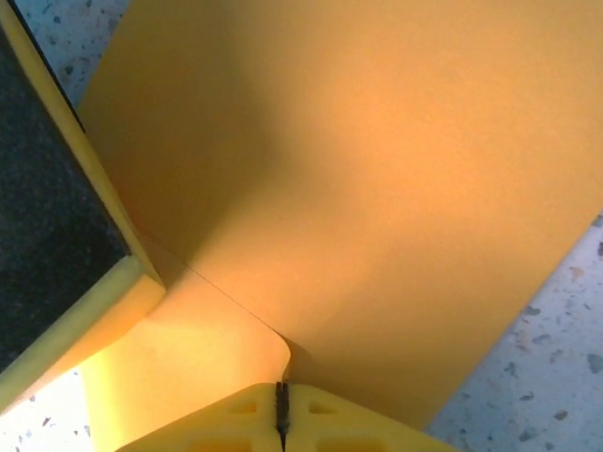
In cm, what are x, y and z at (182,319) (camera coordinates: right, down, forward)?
(-2.6, 2.0, 9.7)

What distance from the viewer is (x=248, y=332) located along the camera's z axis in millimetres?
95

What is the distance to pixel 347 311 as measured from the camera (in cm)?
9.2

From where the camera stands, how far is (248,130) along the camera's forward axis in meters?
0.10

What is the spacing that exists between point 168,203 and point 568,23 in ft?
0.28

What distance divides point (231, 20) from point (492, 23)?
5.1cm

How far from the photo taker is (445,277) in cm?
8.9

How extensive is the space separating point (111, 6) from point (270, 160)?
0.05m

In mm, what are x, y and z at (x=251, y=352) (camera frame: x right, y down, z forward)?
(-10, 26, 95)

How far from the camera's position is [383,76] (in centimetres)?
9.1

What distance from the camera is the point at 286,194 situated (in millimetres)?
94

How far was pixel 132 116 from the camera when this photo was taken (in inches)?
3.88

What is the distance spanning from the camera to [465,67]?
88 mm

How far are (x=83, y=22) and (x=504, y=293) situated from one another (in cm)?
10.6

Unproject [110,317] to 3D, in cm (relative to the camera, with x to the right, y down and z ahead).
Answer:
(-2.7, 1.3, 6.4)

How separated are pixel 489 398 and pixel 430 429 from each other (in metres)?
0.01

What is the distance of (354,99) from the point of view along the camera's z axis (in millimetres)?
91

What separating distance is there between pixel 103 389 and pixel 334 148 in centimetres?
7.4
